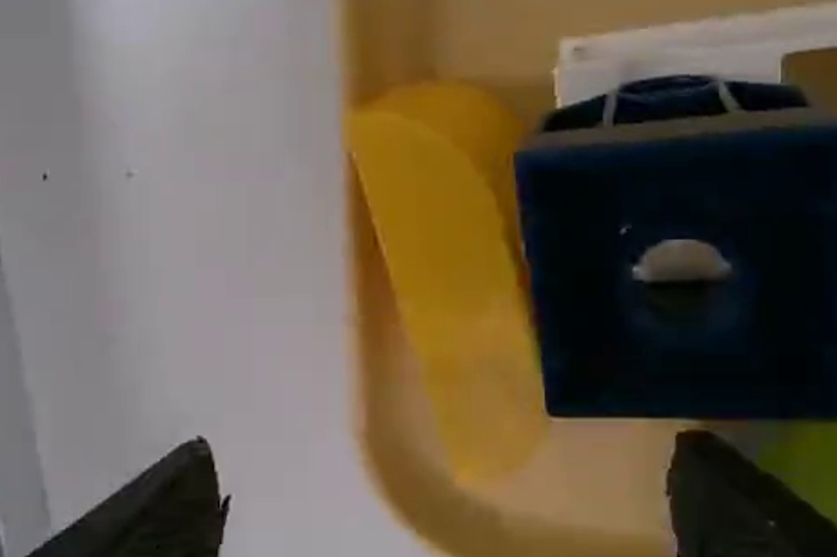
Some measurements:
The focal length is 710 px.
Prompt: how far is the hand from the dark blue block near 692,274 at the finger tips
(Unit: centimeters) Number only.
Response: 4.3

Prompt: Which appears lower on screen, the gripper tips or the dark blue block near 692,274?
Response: the gripper tips

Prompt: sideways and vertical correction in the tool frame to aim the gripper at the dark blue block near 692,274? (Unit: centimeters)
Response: right by 3.4 and up by 2.3

